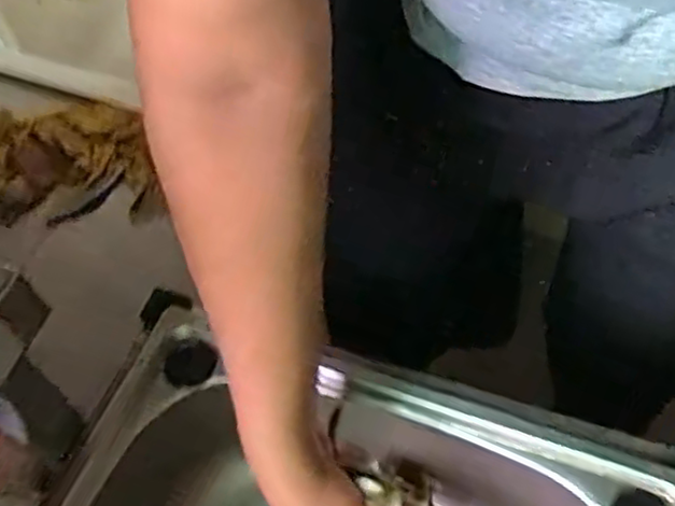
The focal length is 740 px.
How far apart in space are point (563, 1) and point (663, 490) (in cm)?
32.9

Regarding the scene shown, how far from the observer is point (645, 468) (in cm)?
49.1

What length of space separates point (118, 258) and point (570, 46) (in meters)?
1.200

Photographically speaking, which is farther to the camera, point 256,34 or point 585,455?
point 585,455

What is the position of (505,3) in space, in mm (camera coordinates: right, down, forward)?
(82, -119, 364)

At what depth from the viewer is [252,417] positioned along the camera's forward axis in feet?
1.378

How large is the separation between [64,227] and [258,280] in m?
1.174

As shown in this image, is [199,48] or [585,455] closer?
[199,48]

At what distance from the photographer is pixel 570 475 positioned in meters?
0.502

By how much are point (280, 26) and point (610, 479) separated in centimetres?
36.8

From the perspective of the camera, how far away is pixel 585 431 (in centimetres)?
51.4

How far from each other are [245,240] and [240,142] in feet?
0.164

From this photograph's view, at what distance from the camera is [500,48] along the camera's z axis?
0.397 m

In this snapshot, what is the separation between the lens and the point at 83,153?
60.79 inches

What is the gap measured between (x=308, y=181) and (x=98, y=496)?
30.2 centimetres

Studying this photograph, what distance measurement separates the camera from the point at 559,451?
51.0cm

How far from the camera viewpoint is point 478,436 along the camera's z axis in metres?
0.536

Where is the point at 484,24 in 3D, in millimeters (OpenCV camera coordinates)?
(77, -116, 386)

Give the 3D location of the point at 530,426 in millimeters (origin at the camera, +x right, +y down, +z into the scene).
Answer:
(142, 128, 527)

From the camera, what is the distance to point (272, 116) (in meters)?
0.364
